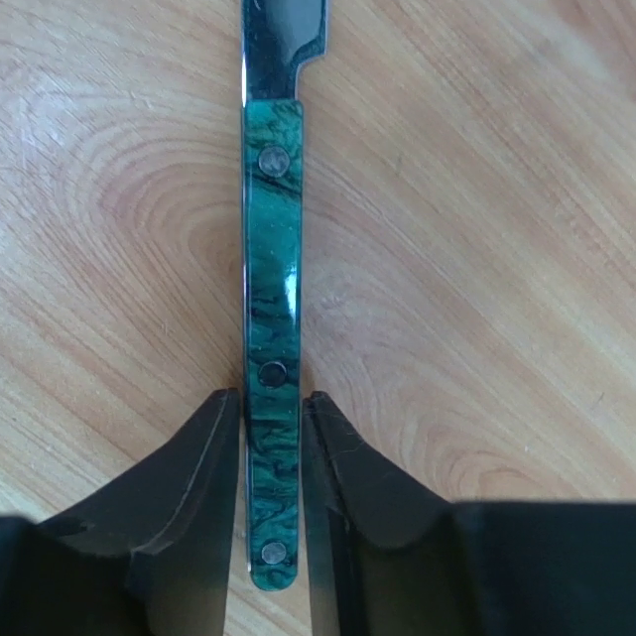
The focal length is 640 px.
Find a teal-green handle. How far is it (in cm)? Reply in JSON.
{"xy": [270, 115], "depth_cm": 12.9}
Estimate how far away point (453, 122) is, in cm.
14.2
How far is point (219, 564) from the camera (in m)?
0.117
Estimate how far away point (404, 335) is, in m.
0.154
